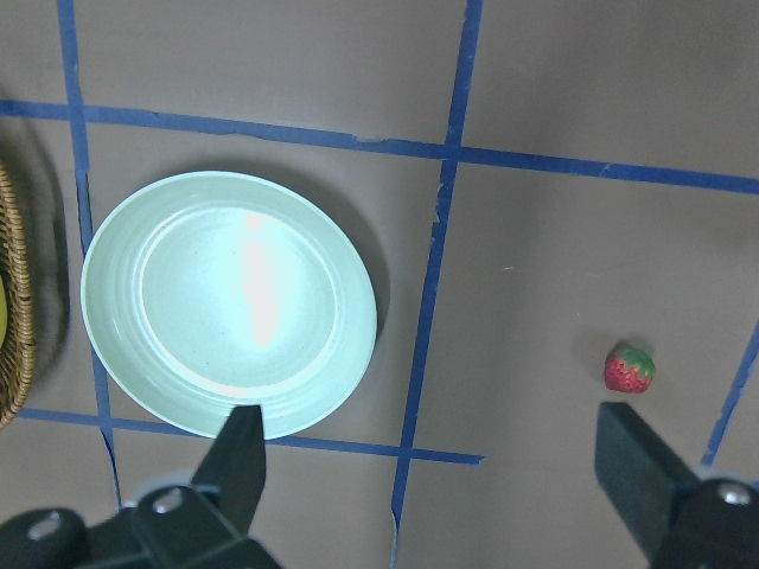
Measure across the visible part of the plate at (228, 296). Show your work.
Real size ≈ 19.4 cm
Edge pixels: (82, 298), (375, 310)
Size in the image = sqrt((375 - 82)^2 + (310 - 298)^2) = 293 px
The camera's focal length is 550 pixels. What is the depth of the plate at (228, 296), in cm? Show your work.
Distance from the camera = focal length * real size / size in the image = 550 * 19.4 / 293 = 36.4 cm
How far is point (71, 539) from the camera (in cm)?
9.1
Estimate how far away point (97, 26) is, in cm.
32.8
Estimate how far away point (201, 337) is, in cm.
39.6
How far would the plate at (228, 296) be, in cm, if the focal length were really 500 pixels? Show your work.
Distance from the camera = focal length * real size / size in the image = 500 * 19.4 / 293 = 33.1 cm
